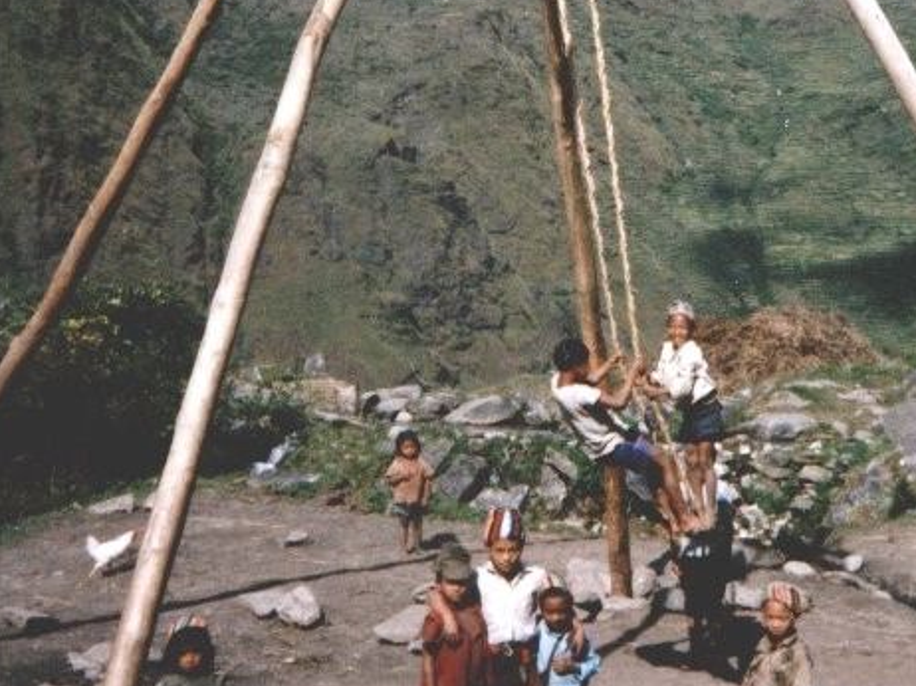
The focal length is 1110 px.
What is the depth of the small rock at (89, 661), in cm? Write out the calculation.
Opposite edges: (66, 658), (110, 658)
Physical size ≈ 30.4 cm
Size in pixels = 110 - 66 = 44 px
Distance = focal length * physical size / size in pixels = 1110 * 30.4 / 44 = 766.9 cm
